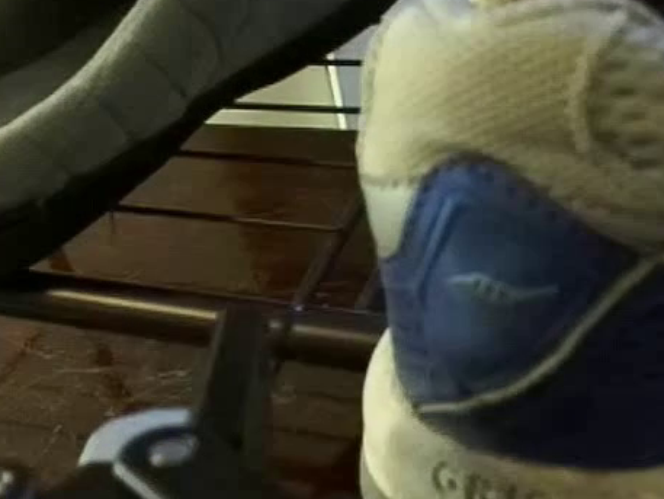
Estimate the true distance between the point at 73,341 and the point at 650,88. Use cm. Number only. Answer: 41.7
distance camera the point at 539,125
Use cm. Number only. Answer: 13.5
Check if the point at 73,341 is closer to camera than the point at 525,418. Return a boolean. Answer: False
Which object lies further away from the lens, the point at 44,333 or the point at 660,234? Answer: point at 44,333
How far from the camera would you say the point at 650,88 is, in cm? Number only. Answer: 12.9
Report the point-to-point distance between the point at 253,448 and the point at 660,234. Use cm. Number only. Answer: 5.8
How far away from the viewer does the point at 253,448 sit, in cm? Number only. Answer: 12.8
